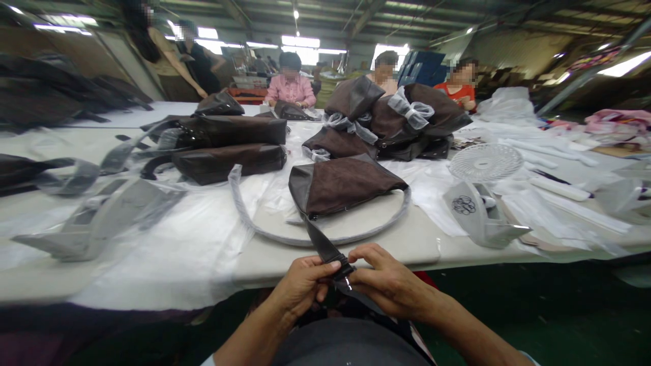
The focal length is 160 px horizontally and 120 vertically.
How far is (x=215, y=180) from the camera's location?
0.490 meters

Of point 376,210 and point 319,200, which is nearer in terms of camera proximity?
point 319,200

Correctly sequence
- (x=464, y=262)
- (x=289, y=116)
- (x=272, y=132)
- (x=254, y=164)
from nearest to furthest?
(x=464, y=262)
(x=254, y=164)
(x=272, y=132)
(x=289, y=116)

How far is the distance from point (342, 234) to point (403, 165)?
19.08 inches

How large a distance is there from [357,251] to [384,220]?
21.7cm

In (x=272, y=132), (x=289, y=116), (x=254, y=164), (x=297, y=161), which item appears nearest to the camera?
(x=254, y=164)

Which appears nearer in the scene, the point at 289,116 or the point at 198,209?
the point at 198,209

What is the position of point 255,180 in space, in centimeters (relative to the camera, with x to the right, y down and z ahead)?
(-23.8, -0.5, 53.1)

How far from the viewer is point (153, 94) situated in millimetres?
1656

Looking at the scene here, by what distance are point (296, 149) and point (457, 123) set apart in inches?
25.11

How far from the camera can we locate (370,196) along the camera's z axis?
0.447 metres

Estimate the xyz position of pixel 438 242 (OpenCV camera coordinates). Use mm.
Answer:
(275, 199, 389)

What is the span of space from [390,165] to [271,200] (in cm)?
49.7

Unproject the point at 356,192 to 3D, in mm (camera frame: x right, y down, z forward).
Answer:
(80, 38, 420)

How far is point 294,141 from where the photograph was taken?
787mm

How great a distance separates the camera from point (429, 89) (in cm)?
63.0

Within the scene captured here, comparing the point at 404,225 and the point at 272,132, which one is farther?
the point at 272,132

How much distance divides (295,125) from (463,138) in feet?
3.158

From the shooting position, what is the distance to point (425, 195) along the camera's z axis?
53.4cm

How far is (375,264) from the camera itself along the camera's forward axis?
23.5cm

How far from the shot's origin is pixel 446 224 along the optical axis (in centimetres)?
43.5

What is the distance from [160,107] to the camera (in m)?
1.142

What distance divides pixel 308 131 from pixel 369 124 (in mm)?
412
